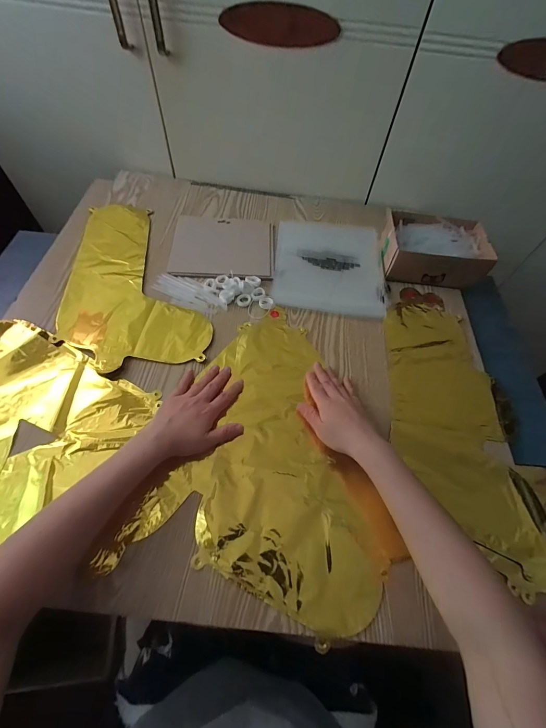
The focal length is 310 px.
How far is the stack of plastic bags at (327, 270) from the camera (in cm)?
60.9
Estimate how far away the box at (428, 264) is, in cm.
60.4
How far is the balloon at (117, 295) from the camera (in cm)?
55.9
